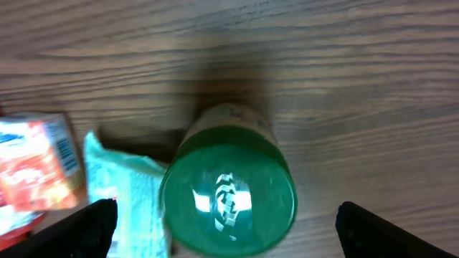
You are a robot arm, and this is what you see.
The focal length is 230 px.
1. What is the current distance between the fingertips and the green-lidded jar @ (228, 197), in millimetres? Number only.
13
